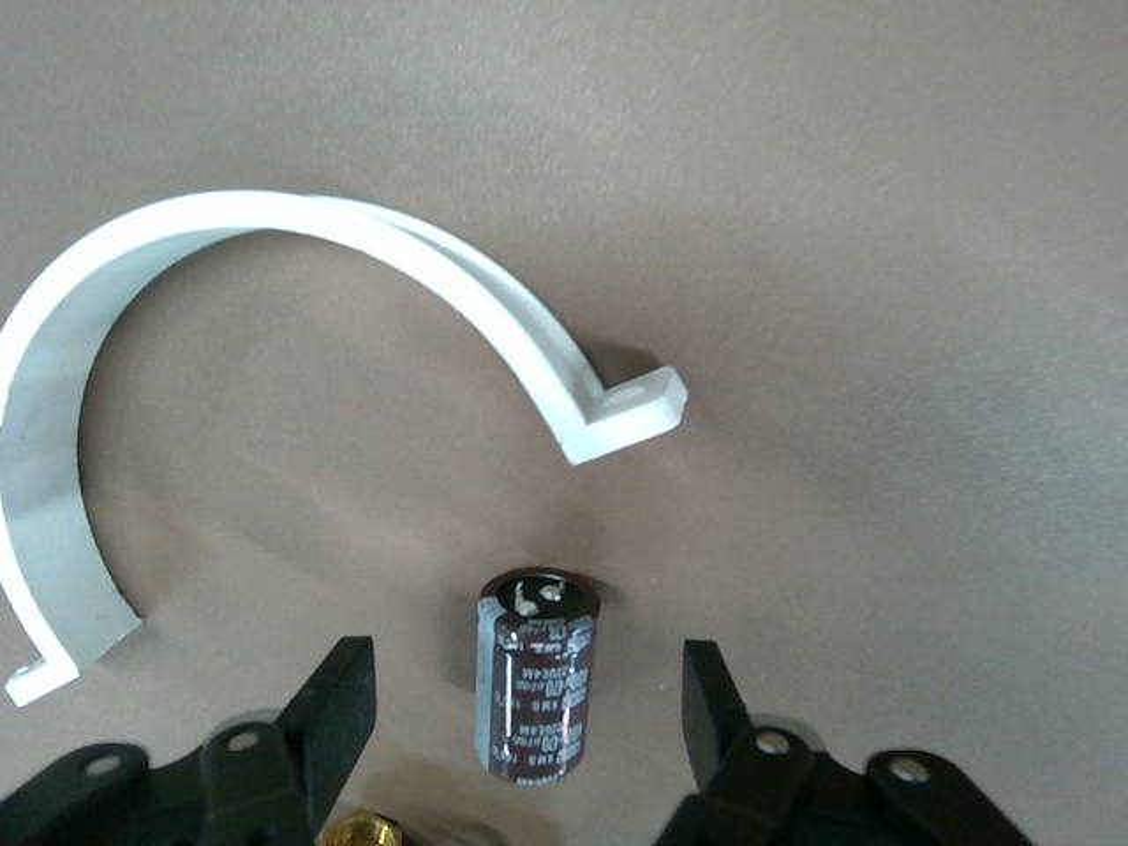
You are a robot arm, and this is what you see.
**Suppose the dark brown cylindrical electrolytic capacitor and the white curved plastic strip swapped positions. From the camera's view, which side of the dark brown cylindrical electrolytic capacitor would the white curved plastic strip sit on, right or left?**
Right.

**Which would survive longer if the image were gradually cropped from the left: the white curved plastic strip or the dark brown cylindrical electrolytic capacitor?**
The dark brown cylindrical electrolytic capacitor.

